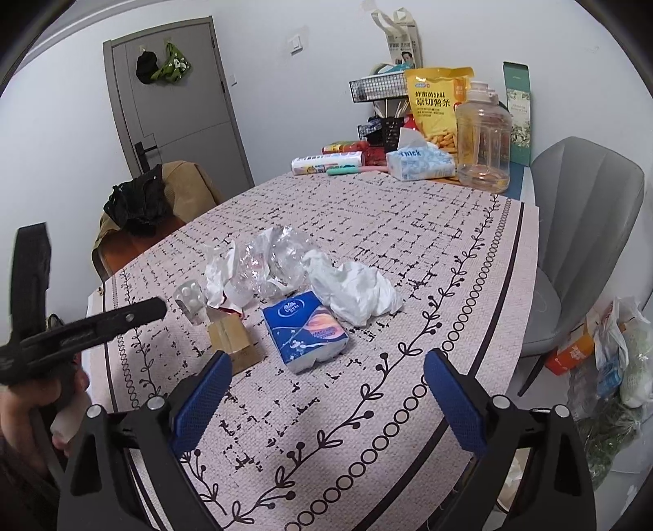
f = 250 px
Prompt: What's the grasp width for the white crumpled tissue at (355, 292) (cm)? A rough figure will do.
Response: It measures about 5 centimeters.

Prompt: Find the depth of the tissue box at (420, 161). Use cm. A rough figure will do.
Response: The depth is 46 centimeters.

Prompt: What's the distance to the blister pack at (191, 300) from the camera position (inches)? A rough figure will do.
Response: Maybe 10 inches.

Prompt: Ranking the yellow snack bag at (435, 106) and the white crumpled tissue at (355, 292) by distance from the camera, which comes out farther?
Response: It would be the yellow snack bag.

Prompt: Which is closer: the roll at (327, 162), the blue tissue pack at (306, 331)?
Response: The blue tissue pack is nearer the lens.

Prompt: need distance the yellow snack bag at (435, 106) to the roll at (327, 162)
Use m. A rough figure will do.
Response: Roughly 0.34 meters.

